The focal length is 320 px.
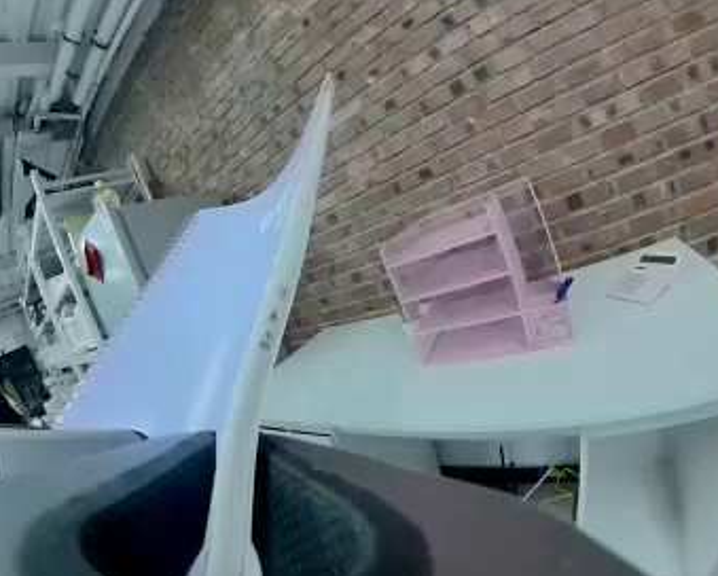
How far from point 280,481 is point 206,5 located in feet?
5.460

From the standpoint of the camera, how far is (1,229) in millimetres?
2006

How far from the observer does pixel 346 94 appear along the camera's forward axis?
98.7 centimetres

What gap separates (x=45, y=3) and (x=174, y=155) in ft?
3.887

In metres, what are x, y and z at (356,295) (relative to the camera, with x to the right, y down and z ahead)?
(-0.006, 0.028, 1.244)

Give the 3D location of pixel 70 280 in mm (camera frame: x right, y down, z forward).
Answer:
(-1233, -25, 1013)

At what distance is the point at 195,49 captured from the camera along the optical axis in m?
1.097

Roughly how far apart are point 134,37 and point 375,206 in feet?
5.407

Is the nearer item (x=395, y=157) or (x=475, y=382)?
(x=475, y=382)

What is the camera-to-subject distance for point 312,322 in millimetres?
1377

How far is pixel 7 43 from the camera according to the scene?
73.3cm

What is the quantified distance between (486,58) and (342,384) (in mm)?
959

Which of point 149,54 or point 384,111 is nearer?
point 384,111

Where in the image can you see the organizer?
(481, 286)

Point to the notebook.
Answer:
[229,380]

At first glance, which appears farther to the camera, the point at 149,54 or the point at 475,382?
the point at 149,54

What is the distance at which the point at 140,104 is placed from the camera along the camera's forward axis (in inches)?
52.52

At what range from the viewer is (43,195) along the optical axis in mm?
948

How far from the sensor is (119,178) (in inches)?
53.17
